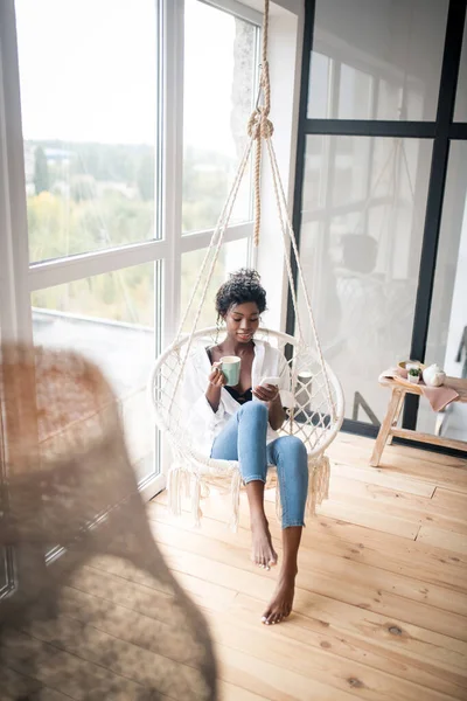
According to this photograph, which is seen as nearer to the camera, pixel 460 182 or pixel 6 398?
pixel 6 398

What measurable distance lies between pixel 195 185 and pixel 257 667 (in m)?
1.61

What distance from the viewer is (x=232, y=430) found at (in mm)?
1913

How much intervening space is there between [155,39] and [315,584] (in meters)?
1.72

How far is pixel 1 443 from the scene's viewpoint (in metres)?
0.23

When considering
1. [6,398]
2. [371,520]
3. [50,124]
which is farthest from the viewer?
[371,520]

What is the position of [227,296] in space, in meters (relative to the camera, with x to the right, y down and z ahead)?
(-0.02, -0.17, 2.06)

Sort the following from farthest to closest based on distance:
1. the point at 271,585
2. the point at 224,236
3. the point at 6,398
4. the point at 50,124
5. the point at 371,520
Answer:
the point at 224,236 → the point at 371,520 → the point at 271,585 → the point at 50,124 → the point at 6,398

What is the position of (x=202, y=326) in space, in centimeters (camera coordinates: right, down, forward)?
(-12, -10, 255)

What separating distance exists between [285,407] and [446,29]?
160cm

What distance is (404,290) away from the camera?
9.06 ft

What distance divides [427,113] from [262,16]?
2.60 feet

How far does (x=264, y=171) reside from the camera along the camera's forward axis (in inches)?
113

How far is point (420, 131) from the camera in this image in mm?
2582

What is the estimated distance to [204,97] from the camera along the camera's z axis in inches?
92.4

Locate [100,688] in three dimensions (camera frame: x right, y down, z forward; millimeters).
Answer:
(-47, 121, 230)

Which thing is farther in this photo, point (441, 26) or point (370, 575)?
point (441, 26)

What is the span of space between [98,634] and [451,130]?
104 inches

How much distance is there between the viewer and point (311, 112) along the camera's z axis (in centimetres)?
280

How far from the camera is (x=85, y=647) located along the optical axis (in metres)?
0.23

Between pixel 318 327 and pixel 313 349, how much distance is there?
1.45 feet

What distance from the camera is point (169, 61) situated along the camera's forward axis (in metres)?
2.02

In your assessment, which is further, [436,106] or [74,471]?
[436,106]
